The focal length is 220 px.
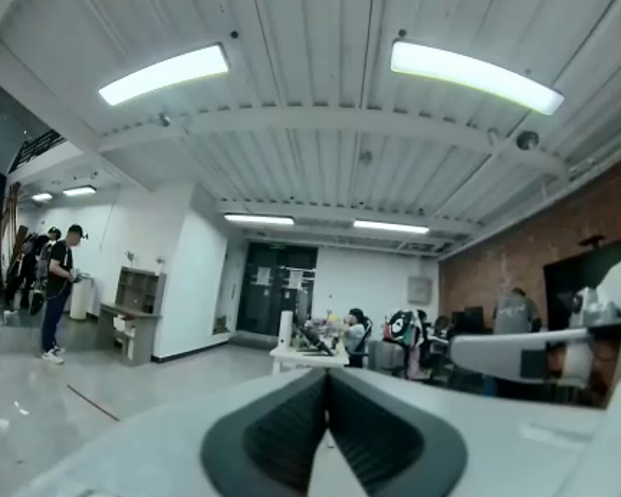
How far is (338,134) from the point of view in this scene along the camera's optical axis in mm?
2087

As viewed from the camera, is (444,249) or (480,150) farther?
(444,249)

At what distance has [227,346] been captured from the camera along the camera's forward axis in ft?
13.69

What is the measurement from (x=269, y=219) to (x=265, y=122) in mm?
1711

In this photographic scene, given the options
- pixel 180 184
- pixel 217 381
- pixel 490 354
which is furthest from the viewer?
pixel 180 184

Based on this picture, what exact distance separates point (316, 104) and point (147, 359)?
3.67 m

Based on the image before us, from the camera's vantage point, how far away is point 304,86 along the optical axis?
1.59 m

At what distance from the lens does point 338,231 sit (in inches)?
167.24

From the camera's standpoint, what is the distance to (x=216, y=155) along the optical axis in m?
2.60

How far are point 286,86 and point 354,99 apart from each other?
0.58m

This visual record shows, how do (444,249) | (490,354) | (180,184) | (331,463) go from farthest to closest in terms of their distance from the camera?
1. (444,249)
2. (180,184)
3. (331,463)
4. (490,354)

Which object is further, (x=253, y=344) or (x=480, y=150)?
(x=253, y=344)

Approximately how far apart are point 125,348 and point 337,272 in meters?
3.87

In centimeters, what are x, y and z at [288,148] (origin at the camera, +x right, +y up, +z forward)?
(-26.1, 115.4, 239.0)

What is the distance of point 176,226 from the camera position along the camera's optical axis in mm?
2988

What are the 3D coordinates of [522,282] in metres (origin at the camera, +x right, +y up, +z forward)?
(2.796, -0.410, 2.117)

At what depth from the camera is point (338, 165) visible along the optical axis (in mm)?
2602

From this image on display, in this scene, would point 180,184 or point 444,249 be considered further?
point 444,249

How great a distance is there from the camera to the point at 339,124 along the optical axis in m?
1.73

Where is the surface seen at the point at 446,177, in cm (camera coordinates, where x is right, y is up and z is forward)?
(171.5, 93.0, 242.3)

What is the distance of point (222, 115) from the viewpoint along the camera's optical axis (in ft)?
6.20

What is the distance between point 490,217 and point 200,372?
16.836ft

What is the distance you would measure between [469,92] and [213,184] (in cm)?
346.5
